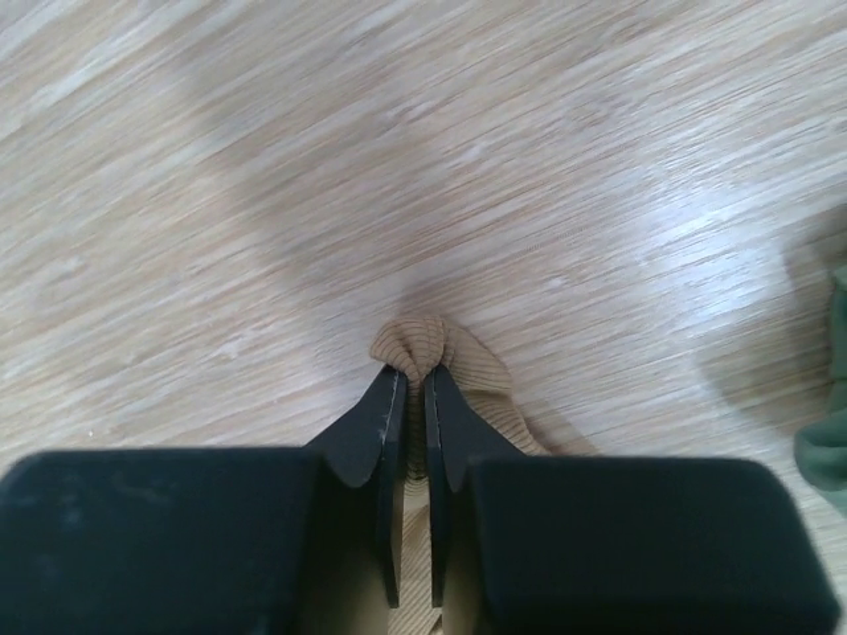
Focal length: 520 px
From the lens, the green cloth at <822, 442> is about 11.2 centimeters away.
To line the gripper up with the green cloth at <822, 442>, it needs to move 9.0 centimeters right.
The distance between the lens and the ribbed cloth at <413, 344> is 13.8 centimeters.
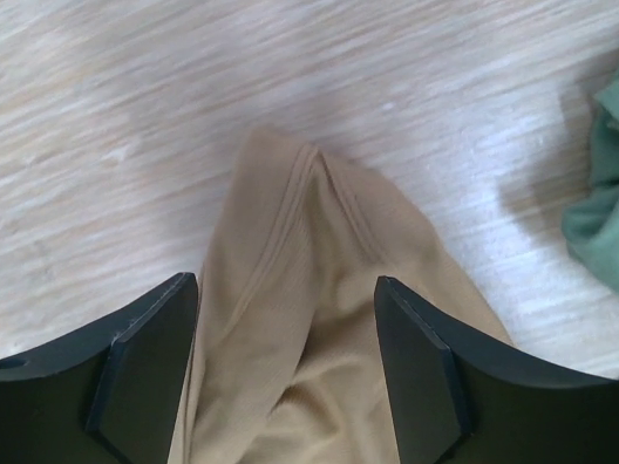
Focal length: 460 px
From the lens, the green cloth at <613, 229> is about 12.3 centimeters away.
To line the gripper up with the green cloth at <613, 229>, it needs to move 9.0 centimeters right.
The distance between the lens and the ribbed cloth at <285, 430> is 18.8 centimeters.
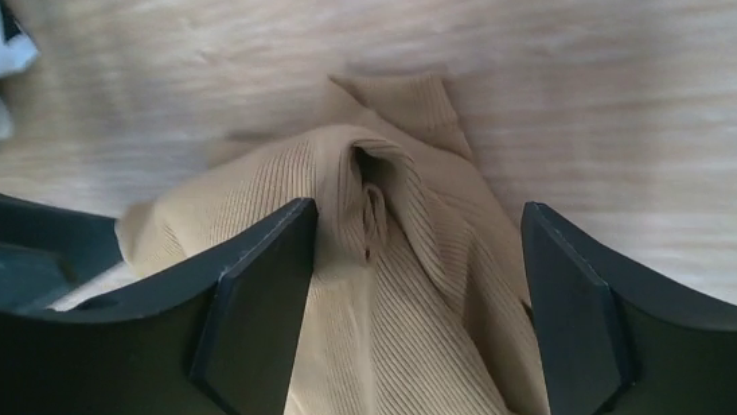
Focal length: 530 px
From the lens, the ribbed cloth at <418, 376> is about 15.9 centimeters away.
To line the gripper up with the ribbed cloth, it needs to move 0.1 centimeters right.
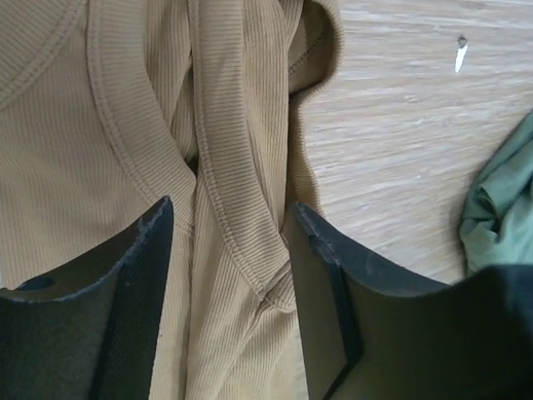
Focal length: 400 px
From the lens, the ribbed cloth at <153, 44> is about 16.7 centimeters away.
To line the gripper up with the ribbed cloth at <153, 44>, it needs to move 3.3 centimeters left.
